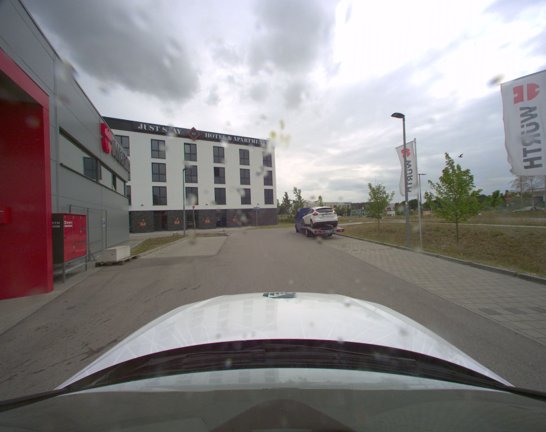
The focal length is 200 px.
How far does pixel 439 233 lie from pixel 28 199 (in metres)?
20.3

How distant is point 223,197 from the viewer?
104 ft

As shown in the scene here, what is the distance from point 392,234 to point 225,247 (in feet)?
51.0

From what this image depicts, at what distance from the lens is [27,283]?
4.24 metres

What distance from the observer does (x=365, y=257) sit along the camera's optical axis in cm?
732

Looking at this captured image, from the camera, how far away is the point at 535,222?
1361cm

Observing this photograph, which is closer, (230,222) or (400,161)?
(400,161)

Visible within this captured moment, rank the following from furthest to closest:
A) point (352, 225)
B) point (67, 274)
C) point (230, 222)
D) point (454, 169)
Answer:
point (230, 222)
point (352, 225)
point (454, 169)
point (67, 274)

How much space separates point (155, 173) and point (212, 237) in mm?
17457

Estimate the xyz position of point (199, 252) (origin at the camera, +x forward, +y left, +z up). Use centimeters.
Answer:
(946, 359, -172)

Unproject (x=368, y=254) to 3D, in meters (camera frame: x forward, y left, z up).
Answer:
(7.93, -3.56, -1.51)

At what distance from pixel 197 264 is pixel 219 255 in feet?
5.49

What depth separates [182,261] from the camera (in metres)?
7.36

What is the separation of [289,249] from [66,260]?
7.42 metres

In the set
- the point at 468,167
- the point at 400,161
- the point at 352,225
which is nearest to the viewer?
the point at 468,167

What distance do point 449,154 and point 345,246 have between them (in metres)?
7.65

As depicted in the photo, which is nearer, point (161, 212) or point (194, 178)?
point (161, 212)

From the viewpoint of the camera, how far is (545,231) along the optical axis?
10.1m

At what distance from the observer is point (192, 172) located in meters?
30.2

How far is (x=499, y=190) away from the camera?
4544 centimetres

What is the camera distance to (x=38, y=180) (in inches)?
172

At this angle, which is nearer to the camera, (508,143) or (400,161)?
(508,143)

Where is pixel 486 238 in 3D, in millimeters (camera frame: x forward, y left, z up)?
(11817, -12153, -1379)
